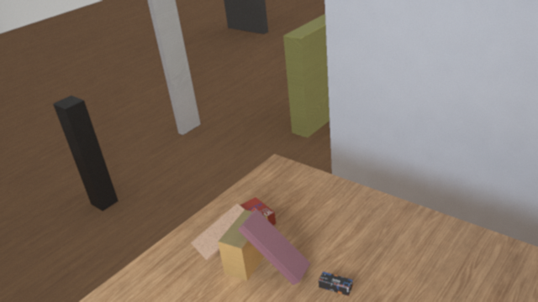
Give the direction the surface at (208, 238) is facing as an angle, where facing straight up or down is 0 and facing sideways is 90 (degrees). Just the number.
17
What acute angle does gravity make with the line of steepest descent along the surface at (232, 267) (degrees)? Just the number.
0
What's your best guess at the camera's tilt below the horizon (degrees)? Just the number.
32
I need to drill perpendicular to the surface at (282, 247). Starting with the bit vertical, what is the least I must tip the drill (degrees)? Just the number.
44
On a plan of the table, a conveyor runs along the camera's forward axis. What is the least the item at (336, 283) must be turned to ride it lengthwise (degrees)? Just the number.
60
